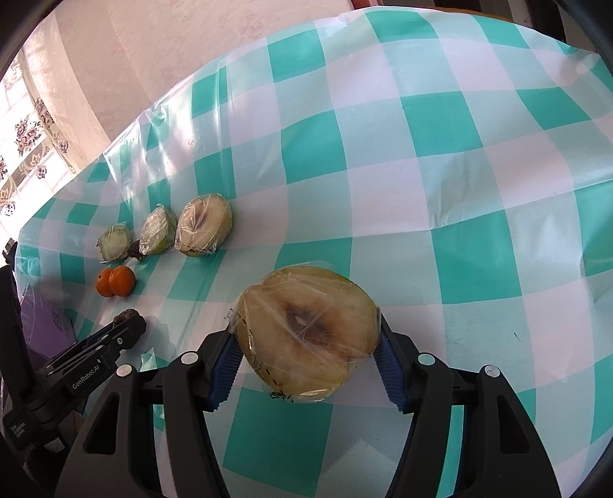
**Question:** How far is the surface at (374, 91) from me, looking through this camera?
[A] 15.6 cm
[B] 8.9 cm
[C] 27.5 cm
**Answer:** A

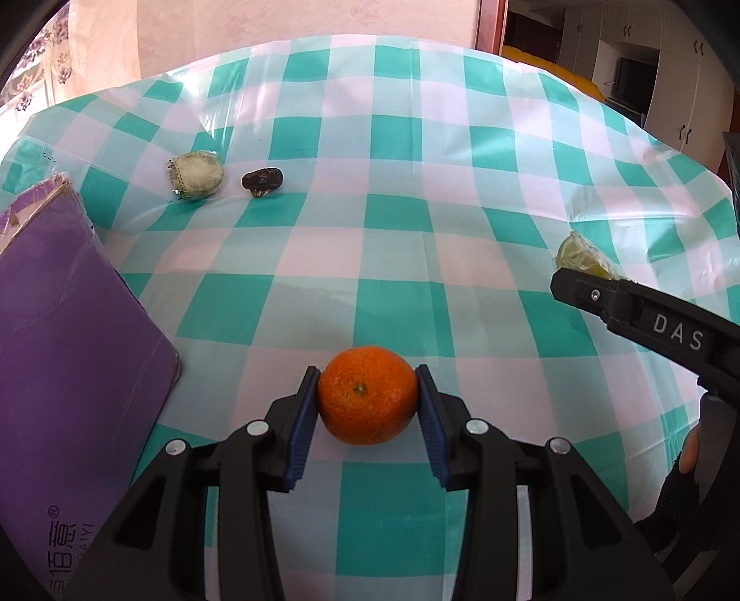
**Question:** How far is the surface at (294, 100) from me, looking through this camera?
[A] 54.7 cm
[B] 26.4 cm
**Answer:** B

